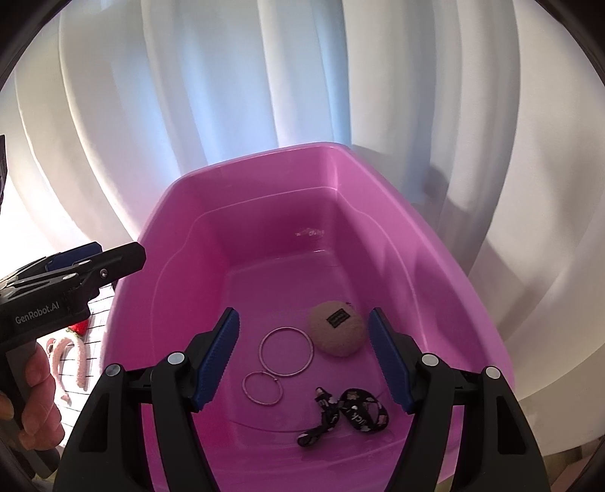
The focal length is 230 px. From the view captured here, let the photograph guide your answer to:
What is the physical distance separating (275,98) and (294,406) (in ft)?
1.29

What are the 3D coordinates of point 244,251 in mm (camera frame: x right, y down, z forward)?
(-99, -11, 378)

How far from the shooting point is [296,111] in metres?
0.27

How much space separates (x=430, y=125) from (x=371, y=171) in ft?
0.53

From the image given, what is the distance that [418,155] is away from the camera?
29.1 cm

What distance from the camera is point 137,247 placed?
121mm

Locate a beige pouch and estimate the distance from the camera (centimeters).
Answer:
[337,328], 26.0 centimeters

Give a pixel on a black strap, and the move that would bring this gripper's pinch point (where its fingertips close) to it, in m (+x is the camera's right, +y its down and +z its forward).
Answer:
(346,414), offset (0.047, 0.142, 0.089)

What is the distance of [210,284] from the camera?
1.073 feet

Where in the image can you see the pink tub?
[159, 242]

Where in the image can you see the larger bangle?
(286,351)

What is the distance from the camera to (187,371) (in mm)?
68

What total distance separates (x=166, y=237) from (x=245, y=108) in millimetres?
219

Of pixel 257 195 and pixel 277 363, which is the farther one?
pixel 257 195

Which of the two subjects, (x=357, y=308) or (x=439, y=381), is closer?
(x=439, y=381)

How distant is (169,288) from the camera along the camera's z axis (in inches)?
8.71

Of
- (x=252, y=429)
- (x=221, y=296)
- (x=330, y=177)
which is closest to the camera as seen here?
(x=252, y=429)

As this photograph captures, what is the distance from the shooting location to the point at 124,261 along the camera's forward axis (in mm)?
110

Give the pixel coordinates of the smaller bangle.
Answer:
(262, 389)

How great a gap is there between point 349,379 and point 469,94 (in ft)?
1.08

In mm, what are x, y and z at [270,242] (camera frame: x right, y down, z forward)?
(-56, -25, 377)

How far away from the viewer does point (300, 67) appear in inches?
8.83
